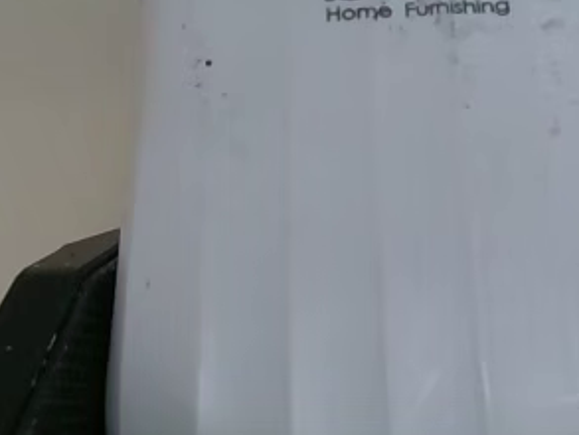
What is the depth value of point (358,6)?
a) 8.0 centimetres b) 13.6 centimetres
a
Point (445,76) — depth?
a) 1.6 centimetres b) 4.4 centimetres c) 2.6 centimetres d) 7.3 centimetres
d
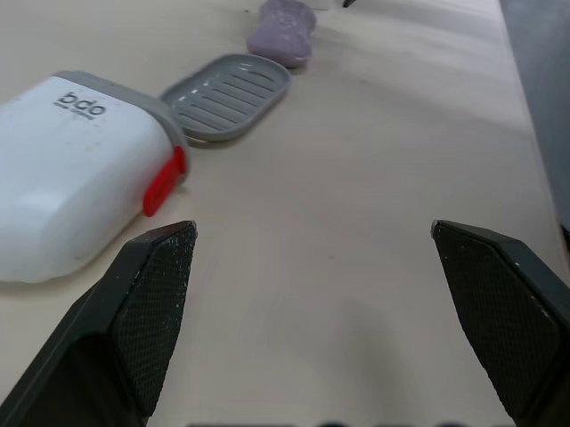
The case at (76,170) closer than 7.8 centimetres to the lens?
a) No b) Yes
a
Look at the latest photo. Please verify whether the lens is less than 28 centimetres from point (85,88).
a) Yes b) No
a
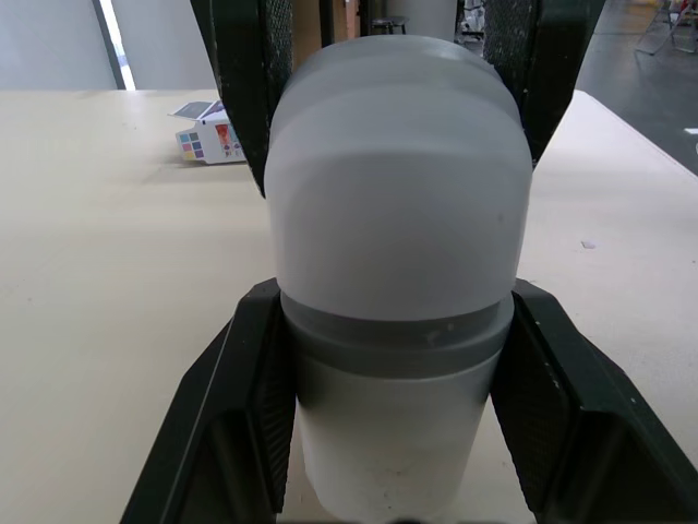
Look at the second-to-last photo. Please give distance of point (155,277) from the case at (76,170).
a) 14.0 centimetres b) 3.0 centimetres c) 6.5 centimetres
c
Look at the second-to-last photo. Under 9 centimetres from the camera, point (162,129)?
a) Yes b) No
b
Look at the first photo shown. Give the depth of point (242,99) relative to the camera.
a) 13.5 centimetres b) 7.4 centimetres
b
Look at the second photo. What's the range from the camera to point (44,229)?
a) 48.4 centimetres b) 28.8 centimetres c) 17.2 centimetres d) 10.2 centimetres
d
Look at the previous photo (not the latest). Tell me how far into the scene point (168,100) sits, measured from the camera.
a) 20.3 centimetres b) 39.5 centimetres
a
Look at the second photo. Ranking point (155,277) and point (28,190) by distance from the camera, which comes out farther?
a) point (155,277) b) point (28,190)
b
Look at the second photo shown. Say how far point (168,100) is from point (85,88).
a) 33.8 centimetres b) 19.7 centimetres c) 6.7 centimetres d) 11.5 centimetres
c
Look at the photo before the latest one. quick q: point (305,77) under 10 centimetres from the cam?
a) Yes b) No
b
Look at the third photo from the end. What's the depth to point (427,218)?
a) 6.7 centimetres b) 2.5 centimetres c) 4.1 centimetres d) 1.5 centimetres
a
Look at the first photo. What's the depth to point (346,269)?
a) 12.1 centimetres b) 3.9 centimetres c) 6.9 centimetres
c
